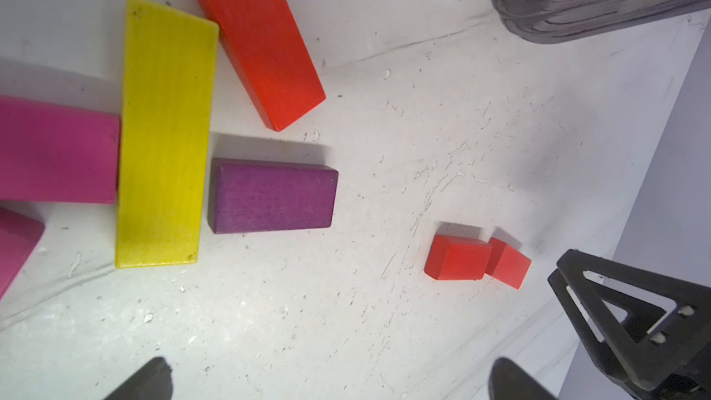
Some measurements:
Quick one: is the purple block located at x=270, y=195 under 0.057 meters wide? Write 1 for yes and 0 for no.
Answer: 1
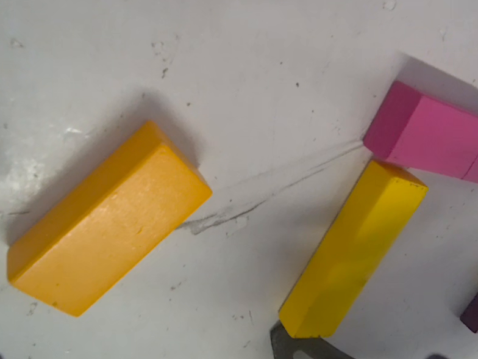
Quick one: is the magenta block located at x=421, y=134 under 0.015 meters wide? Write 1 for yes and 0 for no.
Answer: 0
